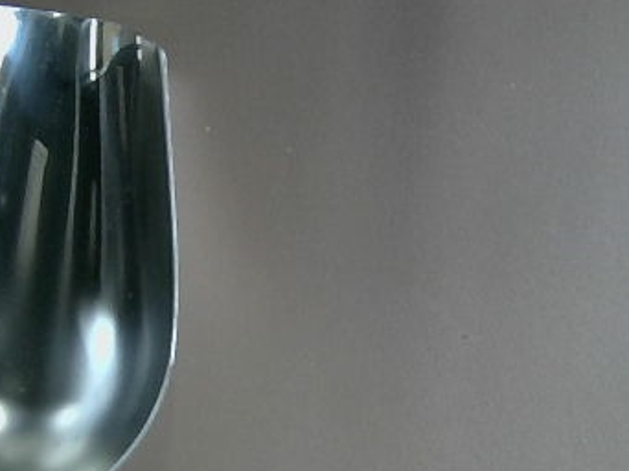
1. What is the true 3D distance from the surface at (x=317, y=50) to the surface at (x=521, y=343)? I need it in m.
0.110 m
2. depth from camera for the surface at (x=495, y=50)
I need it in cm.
26.7 cm
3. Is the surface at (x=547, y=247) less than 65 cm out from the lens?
yes
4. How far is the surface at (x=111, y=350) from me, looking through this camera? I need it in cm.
23.2 cm
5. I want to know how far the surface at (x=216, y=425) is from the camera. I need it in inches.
10.1 in
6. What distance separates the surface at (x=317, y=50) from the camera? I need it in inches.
10.4 in
